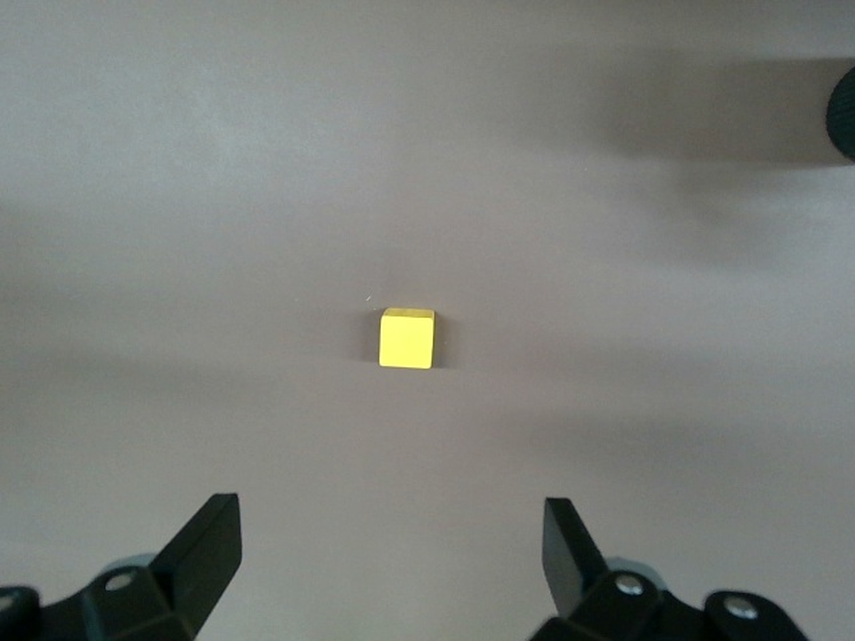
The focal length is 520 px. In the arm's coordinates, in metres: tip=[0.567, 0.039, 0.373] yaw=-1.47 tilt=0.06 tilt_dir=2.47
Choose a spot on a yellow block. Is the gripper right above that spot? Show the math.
Yellow block: pixel (405, 327)
Where the gripper would land: (431, 330)
Offset right in the image: about -0.024 m
Offset up in the image: about 0.002 m
Image right, in the arm's axes = (cos(yaw), sin(yaw)) = (cos(-1.47), sin(-1.47)) = (0.101, -0.995)
Image up, in the arm's axes = (-sin(yaw), cos(yaw)) = (0.995, 0.101)
Move = offset right * image right + offset up * image up = -0.024 * (0.101, -0.995) + 0.002 * (0.995, 0.101) = (0.000, 0.024) m
Goal = tip + move = (0.567, 0.039) + (0.000, 0.024) = (0.567, 0.063) m
Distance to move = sqrt(0.000^2 + 0.024^2) = 0.024 m
Lined up (within 0.02 m)? 0.024 >= 0.02, so no
